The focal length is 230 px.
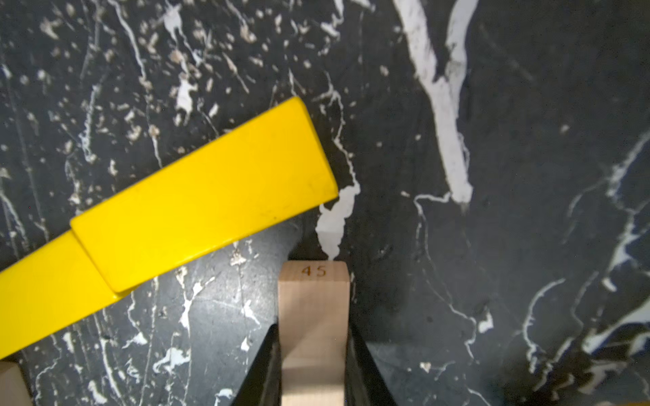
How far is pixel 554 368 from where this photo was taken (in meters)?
0.092

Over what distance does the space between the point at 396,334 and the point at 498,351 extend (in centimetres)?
4.1

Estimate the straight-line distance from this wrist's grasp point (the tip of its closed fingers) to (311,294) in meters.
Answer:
0.034

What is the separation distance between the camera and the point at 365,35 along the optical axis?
0.071 metres

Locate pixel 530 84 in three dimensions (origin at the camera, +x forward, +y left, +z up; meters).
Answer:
(0.070, -0.066, 0.035)

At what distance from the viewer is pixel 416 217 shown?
0.083 metres

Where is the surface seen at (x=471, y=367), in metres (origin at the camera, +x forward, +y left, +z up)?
(0.095, -0.065, -0.063)

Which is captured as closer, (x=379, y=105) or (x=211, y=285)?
(x=379, y=105)

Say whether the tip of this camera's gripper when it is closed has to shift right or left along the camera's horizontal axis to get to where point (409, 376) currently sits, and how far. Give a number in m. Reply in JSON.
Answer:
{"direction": "right", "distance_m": 0.040}

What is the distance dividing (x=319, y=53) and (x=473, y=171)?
0.207 ft

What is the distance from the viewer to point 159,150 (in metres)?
0.085

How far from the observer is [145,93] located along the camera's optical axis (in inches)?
3.16

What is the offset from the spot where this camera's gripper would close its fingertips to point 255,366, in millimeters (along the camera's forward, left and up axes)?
(-28, 18, 7)

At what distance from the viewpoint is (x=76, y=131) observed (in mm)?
86

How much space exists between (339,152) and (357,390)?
0.071 m

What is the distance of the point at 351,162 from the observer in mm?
80

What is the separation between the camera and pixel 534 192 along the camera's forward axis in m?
0.077

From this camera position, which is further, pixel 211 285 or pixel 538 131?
pixel 211 285

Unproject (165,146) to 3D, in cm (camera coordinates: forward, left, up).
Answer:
(8.4, 5.5, 2.0)

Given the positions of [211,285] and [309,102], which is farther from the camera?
[211,285]

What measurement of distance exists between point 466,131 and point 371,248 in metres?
0.049

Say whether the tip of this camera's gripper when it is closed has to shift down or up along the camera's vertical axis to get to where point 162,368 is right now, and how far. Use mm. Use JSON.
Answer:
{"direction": "down", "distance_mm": 24}

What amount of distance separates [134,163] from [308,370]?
0.095 m

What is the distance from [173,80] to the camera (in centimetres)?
7.8
